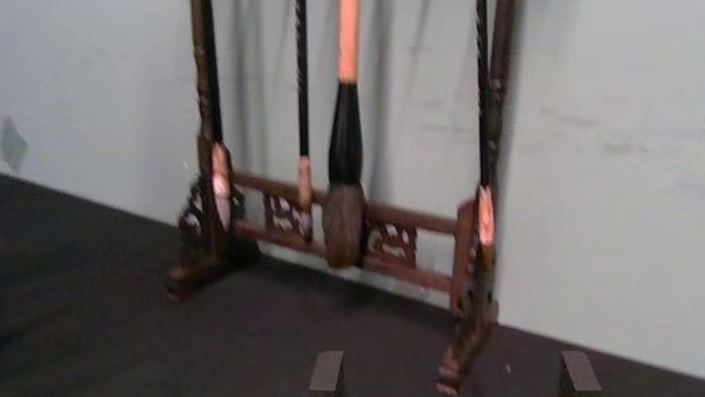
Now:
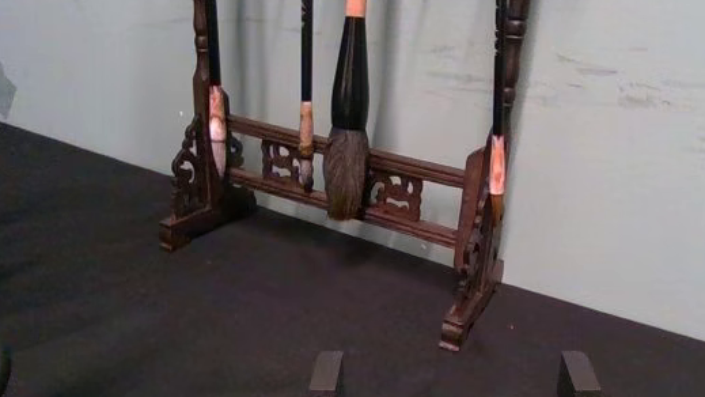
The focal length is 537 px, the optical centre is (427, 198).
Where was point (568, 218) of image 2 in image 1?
[558, 260]
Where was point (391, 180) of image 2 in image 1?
[387, 229]
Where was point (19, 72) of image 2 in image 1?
[31, 130]
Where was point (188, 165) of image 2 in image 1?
[193, 219]
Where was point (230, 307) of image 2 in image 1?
[235, 358]
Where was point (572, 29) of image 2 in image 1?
[552, 83]
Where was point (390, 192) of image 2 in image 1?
[386, 240]
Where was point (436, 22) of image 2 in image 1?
[425, 79]
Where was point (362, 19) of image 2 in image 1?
[353, 83]
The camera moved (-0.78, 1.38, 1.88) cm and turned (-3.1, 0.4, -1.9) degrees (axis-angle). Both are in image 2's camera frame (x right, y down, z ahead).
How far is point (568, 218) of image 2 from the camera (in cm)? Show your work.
Match in image 1: (558, 260)
Lens distortion: small
With the camera's turn undone = (558, 260) rotated by (3.1, -0.4, 1.9) degrees = (552, 235)
Disparity in y = 235 - 218 = 17 px
Pixels from centre = 235 - 198 = 37 px
Depth = (focal length × move down - pixels from centre × move ahead) / disparity = (537 × 1.38 - 37 × 1.88) / 17 = (741.06 - 69.56) / 17 = 671.5 / 17 = 39.5 cm
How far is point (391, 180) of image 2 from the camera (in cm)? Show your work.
Match in image 1: (387, 229)
Lens distortion: small
With the camera's turn undone = (387, 229) rotated by (3.1, -0.4, 1.9) degrees = (383, 199)
Disparity in y = 199 - 180 = 19 px
Pixels from centre = 199 - 198 = 1 px
Depth = (focal length × move down - pixels from centre × move ahead) / disparity = (537 × 1.38 - 1 × 1.88) / 19 = (741.06 - 1.88) / 19 = 739.18 / 19 = 38.9 cm
